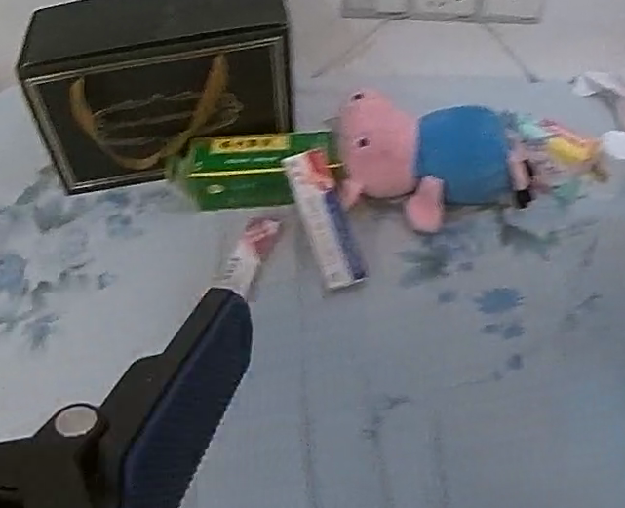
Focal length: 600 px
**If you stretched a string from the carton near x=244, y=171 straight to the plush pig near x=429, y=158, how long would it be? [cm]**
18.6

**between the carton near x=244, y=171 and the bed near x=360, y=450 which is further from camera**
carton

**Say the depth of pixel x=460, y=272. [cm]**
58.3

**Report the depth value at the gift bag near x=162, y=81. [cm]**
55.7

